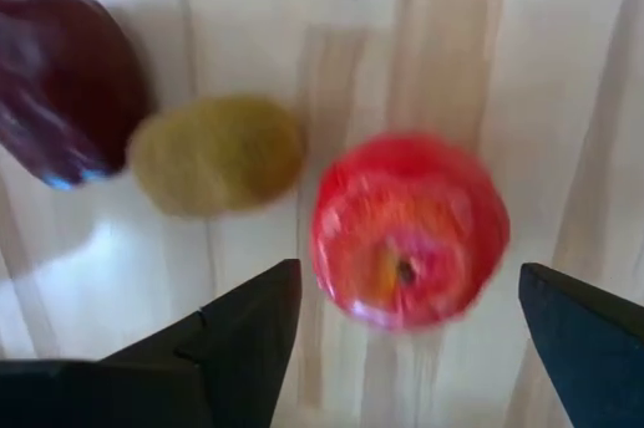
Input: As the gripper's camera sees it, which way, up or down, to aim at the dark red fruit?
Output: up
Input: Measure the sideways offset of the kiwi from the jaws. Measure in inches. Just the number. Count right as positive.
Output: -2.9
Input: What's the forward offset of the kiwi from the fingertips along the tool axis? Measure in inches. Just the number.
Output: 2.3
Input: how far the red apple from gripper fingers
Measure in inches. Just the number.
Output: 1.0
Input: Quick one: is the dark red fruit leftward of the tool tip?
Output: yes
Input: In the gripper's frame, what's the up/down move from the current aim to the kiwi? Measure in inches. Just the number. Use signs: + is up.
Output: 0.8
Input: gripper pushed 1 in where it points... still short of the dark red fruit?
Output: yes
